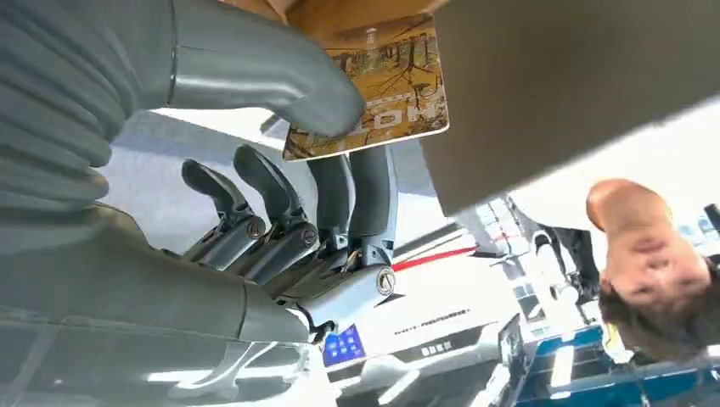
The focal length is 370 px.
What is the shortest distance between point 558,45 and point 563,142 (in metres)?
0.072

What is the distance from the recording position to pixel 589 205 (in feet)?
2.483

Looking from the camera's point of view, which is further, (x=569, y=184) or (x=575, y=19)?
(x=569, y=184)

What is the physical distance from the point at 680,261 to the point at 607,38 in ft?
1.838

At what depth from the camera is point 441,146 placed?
0.272m

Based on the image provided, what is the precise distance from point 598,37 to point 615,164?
23.41 inches

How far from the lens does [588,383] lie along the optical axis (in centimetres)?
365.6

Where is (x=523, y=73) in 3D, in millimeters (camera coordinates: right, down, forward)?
(112, -92, 251)

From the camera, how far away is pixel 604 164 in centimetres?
72.1

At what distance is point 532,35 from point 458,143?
9.0cm

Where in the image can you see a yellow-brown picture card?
(387,101)

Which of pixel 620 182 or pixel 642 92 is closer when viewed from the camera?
pixel 642 92

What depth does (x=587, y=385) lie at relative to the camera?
143.63 inches

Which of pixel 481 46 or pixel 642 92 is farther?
pixel 481 46

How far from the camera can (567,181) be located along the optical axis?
767mm

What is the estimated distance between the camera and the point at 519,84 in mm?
251

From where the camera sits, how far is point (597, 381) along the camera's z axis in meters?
3.625

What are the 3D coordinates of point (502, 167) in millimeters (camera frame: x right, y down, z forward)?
(93, -26, 240)
